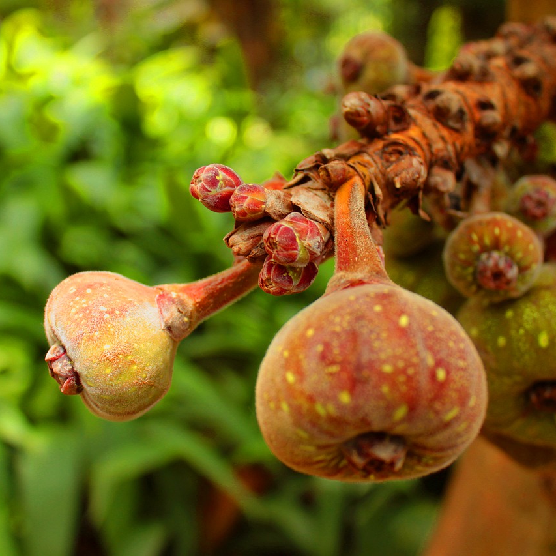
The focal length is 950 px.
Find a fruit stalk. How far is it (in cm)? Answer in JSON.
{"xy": [204, 296], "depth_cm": 17.9}
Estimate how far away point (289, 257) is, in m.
0.159
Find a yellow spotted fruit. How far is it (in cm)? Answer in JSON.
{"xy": [368, 373], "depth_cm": 15.2}
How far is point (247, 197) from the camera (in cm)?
16.6
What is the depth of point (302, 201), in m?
0.168
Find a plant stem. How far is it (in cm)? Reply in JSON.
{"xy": [354, 240], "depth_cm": 16.3}
